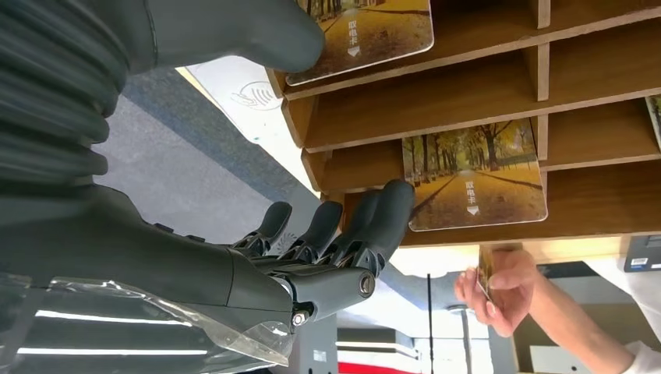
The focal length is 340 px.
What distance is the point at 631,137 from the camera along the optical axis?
0.415 feet

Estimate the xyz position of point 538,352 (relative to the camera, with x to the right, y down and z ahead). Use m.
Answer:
(1.246, 0.965, 1.984)

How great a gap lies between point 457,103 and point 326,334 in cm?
107.6

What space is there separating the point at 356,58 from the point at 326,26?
2.0 centimetres

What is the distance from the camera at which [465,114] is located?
0.132 metres

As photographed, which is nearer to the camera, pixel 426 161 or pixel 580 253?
pixel 426 161

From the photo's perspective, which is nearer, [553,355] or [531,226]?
[531,226]

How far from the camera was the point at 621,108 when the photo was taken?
13.3 cm

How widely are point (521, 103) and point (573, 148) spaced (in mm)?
31

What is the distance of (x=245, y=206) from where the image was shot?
2122 mm

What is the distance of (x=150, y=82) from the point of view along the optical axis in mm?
1323

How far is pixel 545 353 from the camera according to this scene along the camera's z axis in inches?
77.25

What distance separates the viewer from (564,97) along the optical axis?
0.120m

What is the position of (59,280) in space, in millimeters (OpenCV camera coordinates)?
(-51, 17, 63)

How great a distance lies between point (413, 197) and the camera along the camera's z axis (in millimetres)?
142

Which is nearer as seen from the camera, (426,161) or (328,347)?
(426,161)

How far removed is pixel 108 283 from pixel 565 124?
0.548ft
